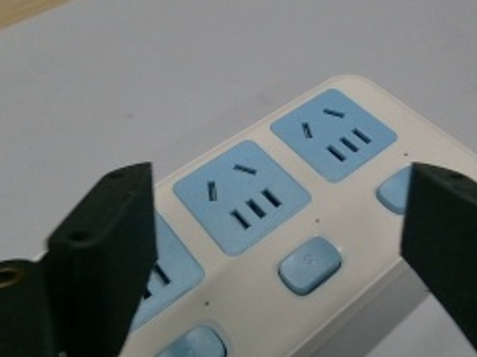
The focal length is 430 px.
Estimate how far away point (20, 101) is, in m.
0.209
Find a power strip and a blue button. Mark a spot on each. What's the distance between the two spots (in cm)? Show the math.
Power strip: pixel (280, 210), depth: about 13.6 cm
Blue button: pixel (194, 356), depth: about 11.1 cm
Offset in the image plane: about 4.4 cm
Depth offset = 13.6 - 11.1 = 2.5 cm
Distance = sqrt(offset in the image plane^2 + depth offset^2) = sqrt(4.4^2 + 2.5^2) = 5.1 cm
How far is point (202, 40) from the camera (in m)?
0.231
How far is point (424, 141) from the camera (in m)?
0.151
